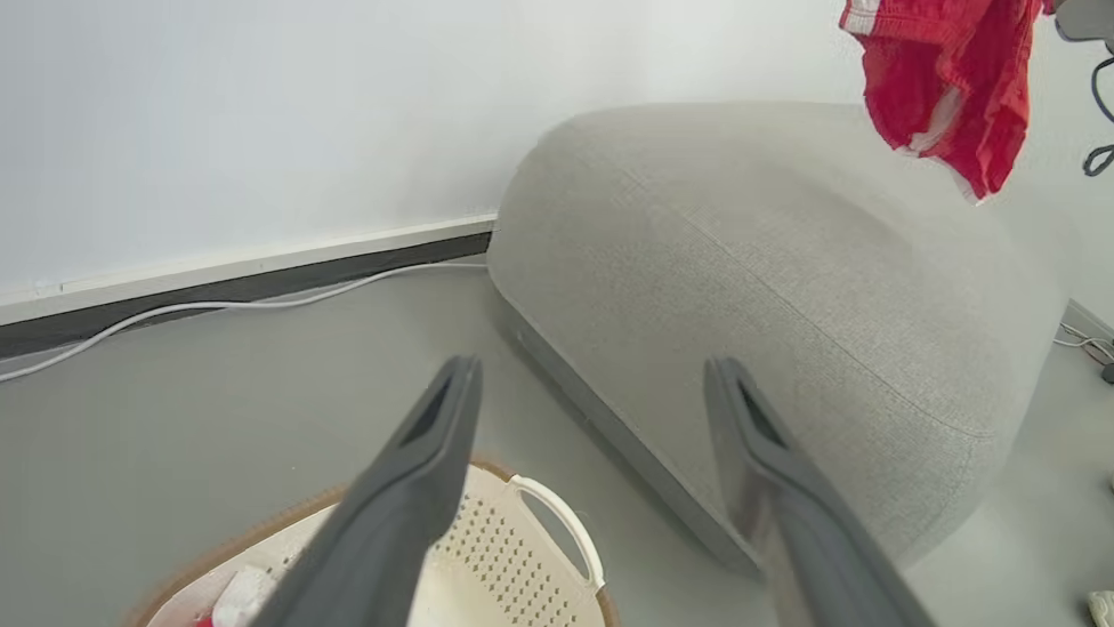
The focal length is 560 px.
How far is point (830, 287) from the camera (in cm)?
44.9
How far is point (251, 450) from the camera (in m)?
0.489
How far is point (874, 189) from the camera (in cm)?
60.4
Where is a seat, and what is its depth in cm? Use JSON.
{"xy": [779, 292], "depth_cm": 44.4}
